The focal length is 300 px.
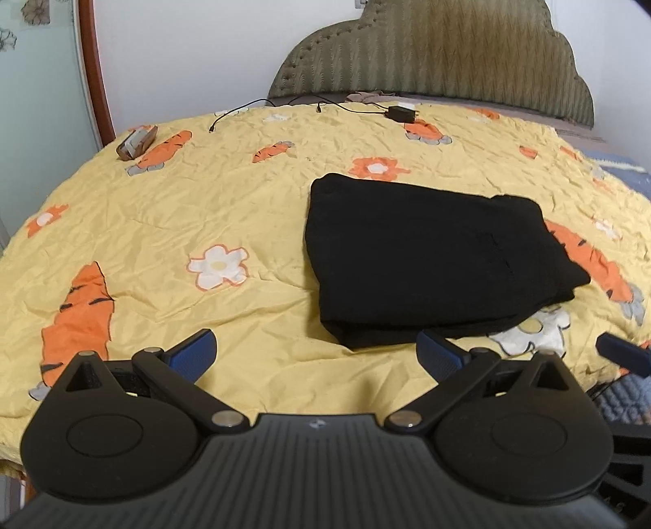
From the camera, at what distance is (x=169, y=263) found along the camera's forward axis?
0.952 ft

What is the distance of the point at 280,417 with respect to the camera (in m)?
0.062

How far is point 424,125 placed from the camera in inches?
25.85

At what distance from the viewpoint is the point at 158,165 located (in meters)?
0.509

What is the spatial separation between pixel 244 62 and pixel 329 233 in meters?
1.105

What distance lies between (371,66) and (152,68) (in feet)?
3.005

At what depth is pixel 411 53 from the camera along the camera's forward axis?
103.9 cm

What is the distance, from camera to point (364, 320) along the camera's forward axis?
7.77 inches

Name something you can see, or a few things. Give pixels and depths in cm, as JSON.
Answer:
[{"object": "yellow carrot-print bedspread", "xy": [171, 212], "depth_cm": 37.3}]

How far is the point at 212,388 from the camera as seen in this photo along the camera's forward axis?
185 millimetres

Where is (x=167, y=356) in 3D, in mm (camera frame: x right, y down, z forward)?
(-56, 36, 99)

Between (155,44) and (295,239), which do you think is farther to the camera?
(155,44)

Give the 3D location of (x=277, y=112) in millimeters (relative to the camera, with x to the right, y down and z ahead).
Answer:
(-108, -391, 748)

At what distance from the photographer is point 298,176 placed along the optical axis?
435 mm

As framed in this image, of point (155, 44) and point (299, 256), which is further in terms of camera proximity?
point (155, 44)

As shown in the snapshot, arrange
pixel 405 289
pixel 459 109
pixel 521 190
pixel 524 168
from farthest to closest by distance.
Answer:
pixel 459 109 > pixel 524 168 > pixel 521 190 > pixel 405 289

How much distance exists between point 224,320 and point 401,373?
140 mm

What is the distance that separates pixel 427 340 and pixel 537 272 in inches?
7.31
